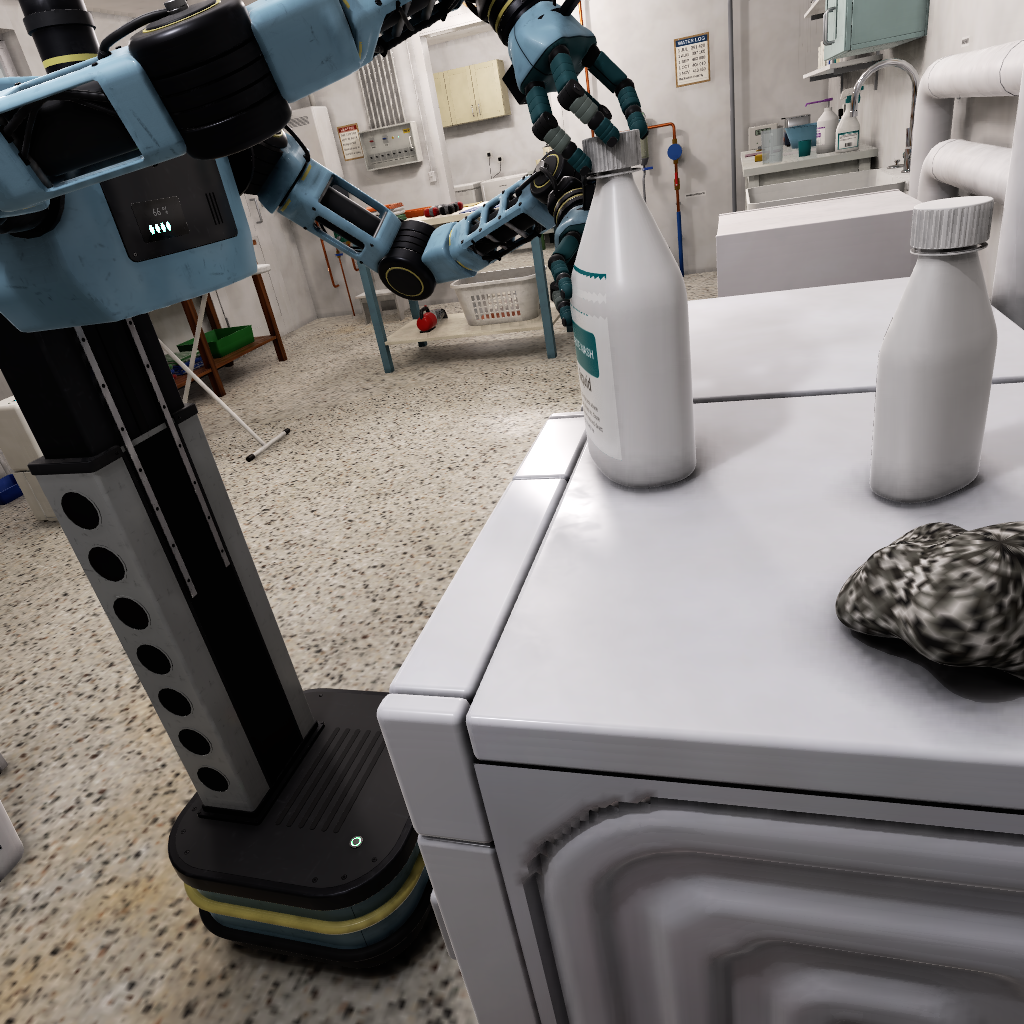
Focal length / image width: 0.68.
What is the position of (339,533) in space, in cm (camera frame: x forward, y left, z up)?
(267.5, 64.7, -8.1)

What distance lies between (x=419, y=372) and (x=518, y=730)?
13.872ft

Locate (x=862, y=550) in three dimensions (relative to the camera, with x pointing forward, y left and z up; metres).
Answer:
(0.591, -0.291, -0.032)

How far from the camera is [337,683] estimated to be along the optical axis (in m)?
1.883

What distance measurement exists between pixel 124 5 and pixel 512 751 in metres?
5.887

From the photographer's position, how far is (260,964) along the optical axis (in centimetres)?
123.2

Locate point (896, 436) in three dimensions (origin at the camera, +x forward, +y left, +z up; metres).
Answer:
(0.618, -0.333, 0.065)

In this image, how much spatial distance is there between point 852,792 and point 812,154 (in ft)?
13.124

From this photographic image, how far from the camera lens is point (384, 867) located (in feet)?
3.540

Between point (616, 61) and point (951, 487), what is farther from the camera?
point (616, 61)

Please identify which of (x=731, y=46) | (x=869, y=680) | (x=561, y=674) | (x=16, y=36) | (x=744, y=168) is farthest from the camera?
(x=731, y=46)

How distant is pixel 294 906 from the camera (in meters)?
1.080

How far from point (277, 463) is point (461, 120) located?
21.936ft

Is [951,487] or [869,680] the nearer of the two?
[869,680]

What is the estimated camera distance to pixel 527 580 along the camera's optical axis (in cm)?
63.6

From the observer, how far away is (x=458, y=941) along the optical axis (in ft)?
2.079

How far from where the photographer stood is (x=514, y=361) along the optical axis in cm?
439.9

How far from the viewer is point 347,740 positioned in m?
1.332

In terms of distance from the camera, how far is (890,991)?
0.523 metres

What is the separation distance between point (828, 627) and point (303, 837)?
0.959 m

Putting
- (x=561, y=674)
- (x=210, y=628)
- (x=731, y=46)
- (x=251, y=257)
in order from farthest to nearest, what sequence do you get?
(x=731, y=46), (x=210, y=628), (x=251, y=257), (x=561, y=674)

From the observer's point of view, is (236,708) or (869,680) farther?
(236,708)

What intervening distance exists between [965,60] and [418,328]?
3.377 meters
